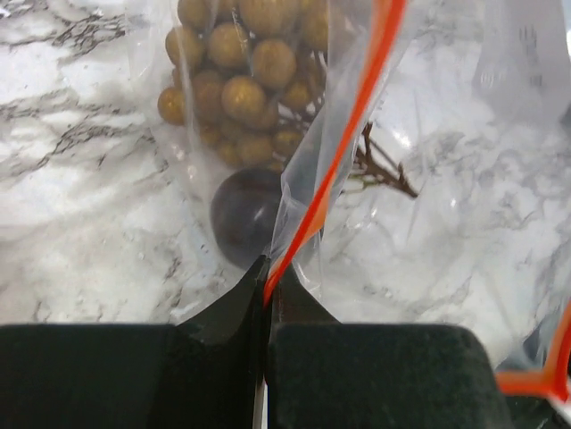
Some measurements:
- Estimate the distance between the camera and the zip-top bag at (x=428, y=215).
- Approximately 12.7 inches.
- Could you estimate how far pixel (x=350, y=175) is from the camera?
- Approximately 11.7 inches.
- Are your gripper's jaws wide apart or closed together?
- Closed together
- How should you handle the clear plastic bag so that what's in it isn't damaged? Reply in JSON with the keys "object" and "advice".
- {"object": "clear plastic bag", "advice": "Hold it by its rim and move it slowly, without squeezing the round items or letting them spill out."}
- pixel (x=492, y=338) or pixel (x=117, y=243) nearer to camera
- Pixel (x=117, y=243).
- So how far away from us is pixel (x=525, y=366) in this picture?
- Approximately 13.0 inches.
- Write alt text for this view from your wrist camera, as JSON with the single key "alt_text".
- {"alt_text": "A black gripper pinches the orange-red edge of a clear plastic bag holding small yellowish-brown round items and a larger dark round one, over a white marble-patterned surface."}
